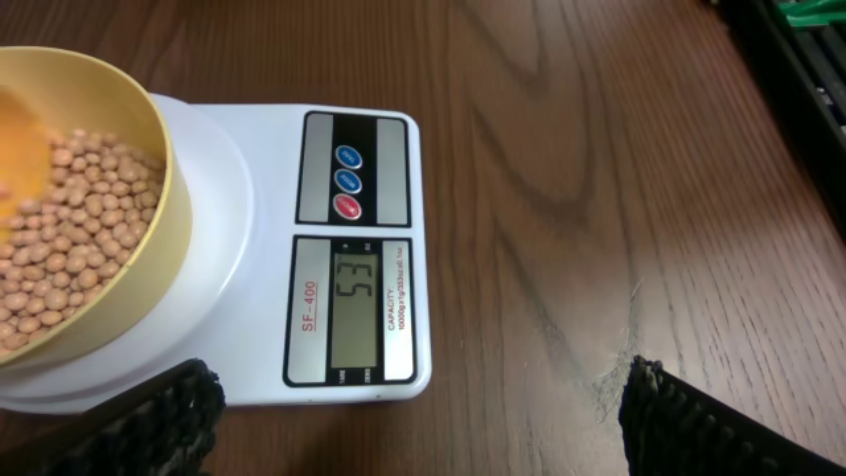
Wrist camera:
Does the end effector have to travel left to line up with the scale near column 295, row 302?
yep
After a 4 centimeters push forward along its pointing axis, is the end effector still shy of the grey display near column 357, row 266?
yep
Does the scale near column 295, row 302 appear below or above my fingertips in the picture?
above
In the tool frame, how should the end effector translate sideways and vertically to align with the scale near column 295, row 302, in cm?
5.7 centimeters to the left and 3.6 centimeters down
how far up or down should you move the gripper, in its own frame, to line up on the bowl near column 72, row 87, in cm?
5.1 centimeters up
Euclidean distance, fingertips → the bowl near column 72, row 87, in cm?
18.9 centimeters
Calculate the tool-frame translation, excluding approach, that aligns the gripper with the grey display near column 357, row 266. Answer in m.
0.031 meters to the left and 0.028 meters down
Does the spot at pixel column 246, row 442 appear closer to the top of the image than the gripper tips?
nope
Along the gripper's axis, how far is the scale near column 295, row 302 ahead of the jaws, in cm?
8.6 centimeters
